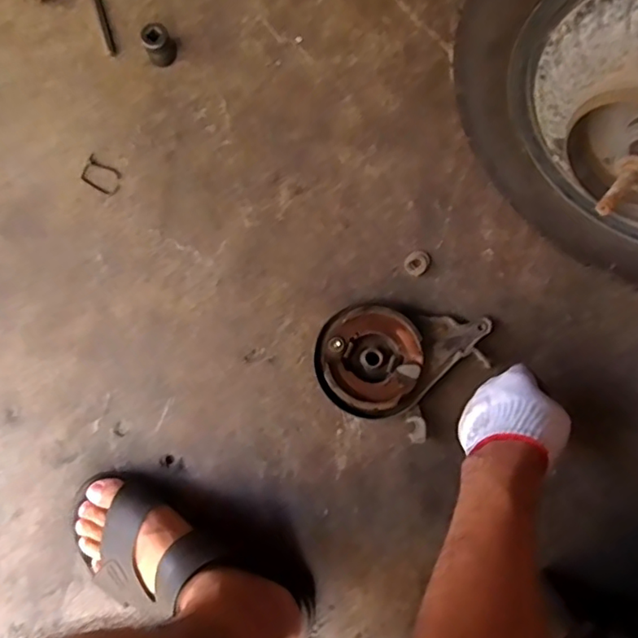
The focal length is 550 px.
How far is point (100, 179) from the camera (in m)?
0.628
